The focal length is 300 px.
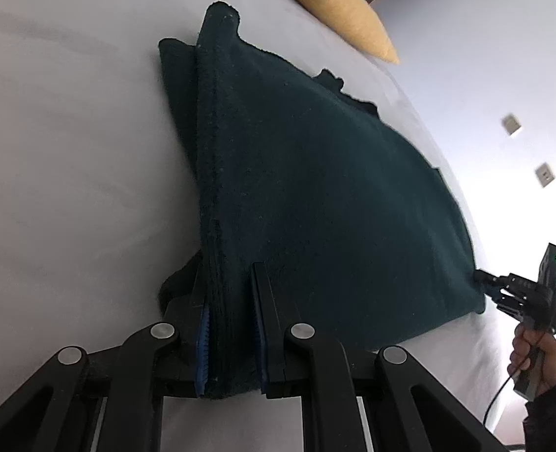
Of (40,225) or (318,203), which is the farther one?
(318,203)

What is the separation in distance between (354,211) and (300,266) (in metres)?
0.068

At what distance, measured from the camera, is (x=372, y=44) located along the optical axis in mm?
812

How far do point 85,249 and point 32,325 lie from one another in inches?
1.50

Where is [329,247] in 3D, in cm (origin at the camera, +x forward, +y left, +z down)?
(17.1, -2.9, 1.2)

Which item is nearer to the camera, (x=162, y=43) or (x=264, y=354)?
(x=264, y=354)

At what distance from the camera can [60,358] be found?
58mm

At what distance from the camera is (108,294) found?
0.336 ft

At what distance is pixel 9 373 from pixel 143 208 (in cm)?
9.3

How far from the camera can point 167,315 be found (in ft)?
0.275

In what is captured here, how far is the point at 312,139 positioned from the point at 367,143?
0.293ft

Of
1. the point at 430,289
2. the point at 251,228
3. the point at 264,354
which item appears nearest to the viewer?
the point at 264,354

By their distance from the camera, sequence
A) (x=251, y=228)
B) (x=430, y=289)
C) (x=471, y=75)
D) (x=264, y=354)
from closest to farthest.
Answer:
(x=264, y=354)
(x=251, y=228)
(x=430, y=289)
(x=471, y=75)

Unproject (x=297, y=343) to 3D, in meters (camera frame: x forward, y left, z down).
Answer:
(0.077, -0.006, 0.031)

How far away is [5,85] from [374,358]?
0.193 m

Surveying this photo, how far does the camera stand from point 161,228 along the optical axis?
13.2cm

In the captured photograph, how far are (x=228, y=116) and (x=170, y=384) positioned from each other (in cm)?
13.0

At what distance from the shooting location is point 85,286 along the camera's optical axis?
3.83 inches

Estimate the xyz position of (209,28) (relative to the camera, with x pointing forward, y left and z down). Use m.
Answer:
(0.198, 0.049, -0.153)

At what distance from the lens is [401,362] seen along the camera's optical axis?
7.0cm

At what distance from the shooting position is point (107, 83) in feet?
0.463

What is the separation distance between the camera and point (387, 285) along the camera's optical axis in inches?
7.99

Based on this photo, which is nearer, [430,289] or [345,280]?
[345,280]
